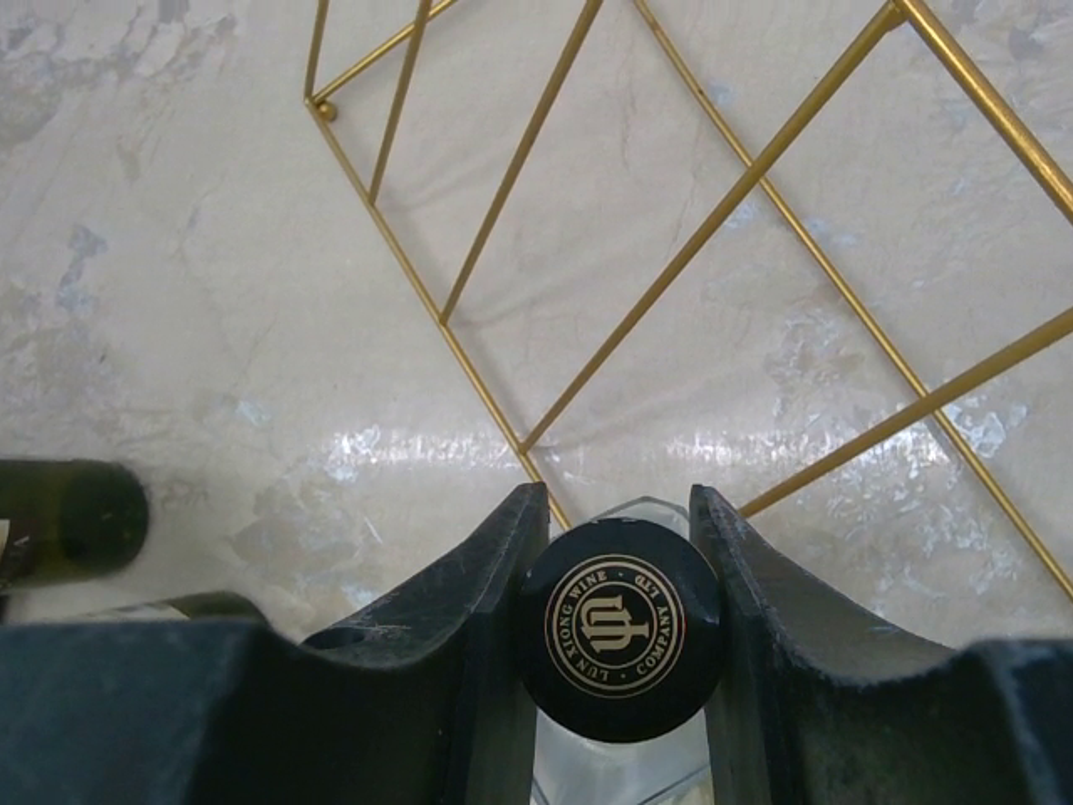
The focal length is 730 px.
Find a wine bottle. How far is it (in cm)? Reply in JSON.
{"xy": [14, 524], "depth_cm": 36.1}
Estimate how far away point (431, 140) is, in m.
0.43
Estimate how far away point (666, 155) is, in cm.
39.8
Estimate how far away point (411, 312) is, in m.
0.42
